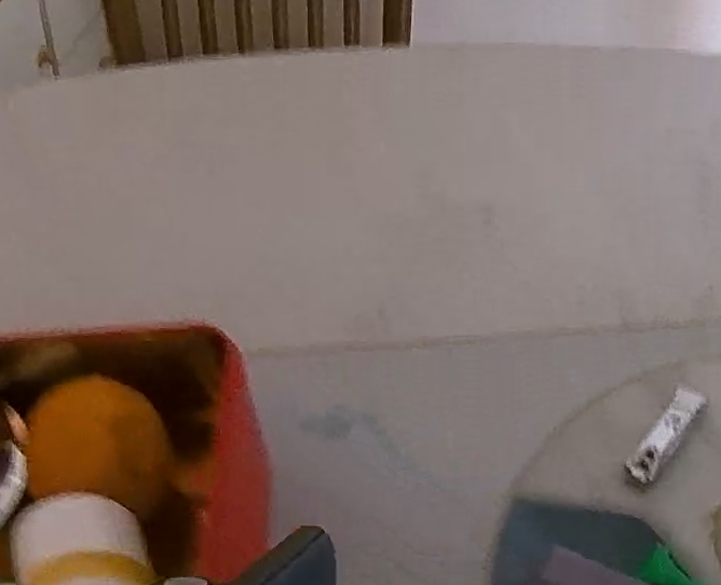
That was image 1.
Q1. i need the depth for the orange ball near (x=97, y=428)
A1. Somewhere near 24.7 cm.

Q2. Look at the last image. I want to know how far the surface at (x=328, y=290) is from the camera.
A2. Depth: 37.9 cm.

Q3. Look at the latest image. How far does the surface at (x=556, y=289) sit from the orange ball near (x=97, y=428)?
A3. It's about 21.8 cm.

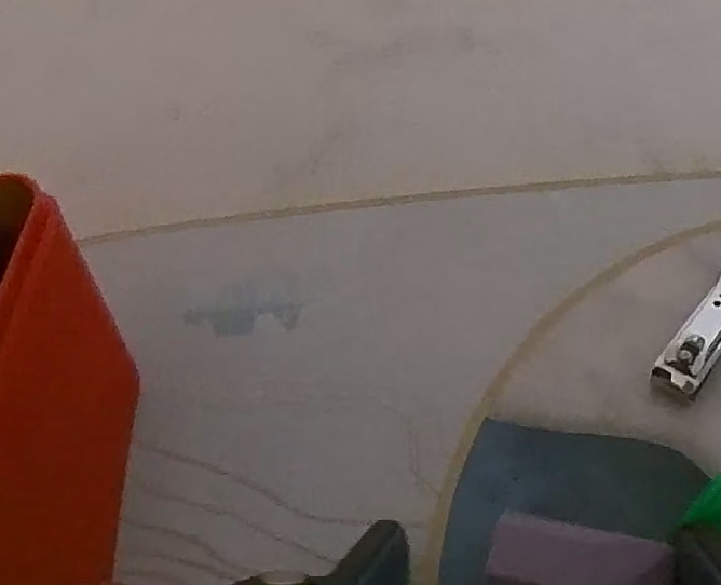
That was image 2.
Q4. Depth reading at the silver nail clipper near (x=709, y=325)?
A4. The silver nail clipper near (x=709, y=325) sits about 19.0 cm away.

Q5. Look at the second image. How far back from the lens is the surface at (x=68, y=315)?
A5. Maybe 17.4 cm.

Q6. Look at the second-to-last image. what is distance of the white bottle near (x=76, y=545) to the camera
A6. 22.1 cm or so.

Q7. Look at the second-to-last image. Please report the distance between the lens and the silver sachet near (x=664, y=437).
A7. About 29.0 cm from the camera.

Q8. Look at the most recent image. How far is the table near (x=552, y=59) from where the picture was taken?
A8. 29.5 cm or so.

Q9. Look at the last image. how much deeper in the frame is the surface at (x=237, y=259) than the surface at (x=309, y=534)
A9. The surface at (x=237, y=259) sits 6.5 cm further back.

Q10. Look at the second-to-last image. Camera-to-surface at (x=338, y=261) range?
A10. 39.5 cm, roughly.

